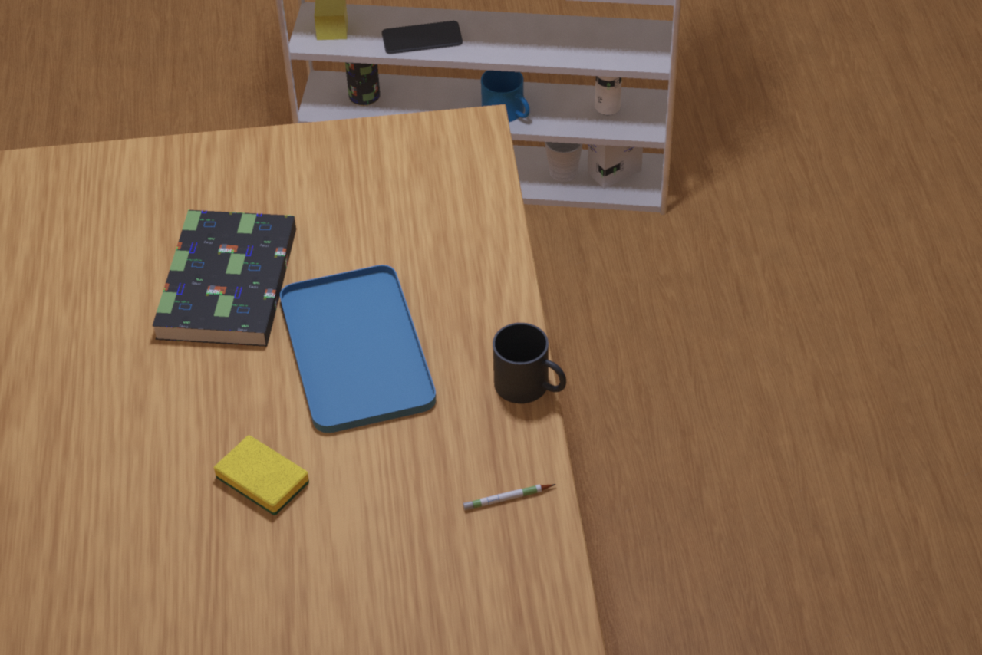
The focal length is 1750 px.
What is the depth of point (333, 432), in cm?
249.0
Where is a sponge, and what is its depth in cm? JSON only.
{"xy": [261, 475], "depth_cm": 241.2}
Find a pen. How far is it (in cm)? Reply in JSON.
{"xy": [505, 496], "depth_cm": 239.6}
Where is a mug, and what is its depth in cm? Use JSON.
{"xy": [523, 363], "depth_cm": 245.5}
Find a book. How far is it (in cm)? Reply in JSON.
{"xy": [225, 278], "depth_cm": 265.7}
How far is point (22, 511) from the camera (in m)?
2.41
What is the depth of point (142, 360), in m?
2.59
